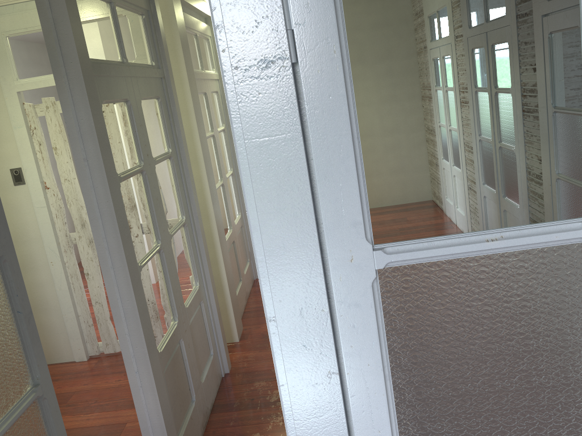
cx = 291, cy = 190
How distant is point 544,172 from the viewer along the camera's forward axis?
32.3 inches

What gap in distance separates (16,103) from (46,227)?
95cm

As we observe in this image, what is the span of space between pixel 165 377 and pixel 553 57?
2344 millimetres

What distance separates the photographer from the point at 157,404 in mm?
2295

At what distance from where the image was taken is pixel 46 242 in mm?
3906

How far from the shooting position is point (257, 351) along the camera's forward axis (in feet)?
12.5

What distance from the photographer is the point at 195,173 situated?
3.74 meters

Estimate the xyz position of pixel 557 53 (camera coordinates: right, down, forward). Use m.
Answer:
(0.41, -0.21, 0.78)

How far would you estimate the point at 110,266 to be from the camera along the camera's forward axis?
7.09 ft

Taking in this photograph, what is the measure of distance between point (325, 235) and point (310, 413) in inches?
13.0

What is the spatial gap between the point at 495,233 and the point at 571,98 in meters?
0.24

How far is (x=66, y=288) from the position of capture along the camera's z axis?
13.1ft

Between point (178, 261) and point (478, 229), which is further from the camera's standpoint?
point (178, 261)

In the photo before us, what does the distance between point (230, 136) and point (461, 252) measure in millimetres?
4314

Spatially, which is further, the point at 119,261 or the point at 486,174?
the point at 119,261

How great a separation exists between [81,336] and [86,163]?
253 centimetres

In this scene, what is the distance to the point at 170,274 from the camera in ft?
9.14

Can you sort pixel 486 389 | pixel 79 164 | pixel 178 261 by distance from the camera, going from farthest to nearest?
pixel 178 261 > pixel 79 164 > pixel 486 389

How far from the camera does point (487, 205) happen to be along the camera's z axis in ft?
2.75

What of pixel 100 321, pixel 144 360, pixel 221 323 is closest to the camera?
pixel 144 360

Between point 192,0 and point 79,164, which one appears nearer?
point 79,164

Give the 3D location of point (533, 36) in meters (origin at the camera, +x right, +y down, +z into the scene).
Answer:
(0.37, -0.24, 0.78)

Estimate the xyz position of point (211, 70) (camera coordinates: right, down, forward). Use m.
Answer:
(-0.76, -1.14, 4.79)
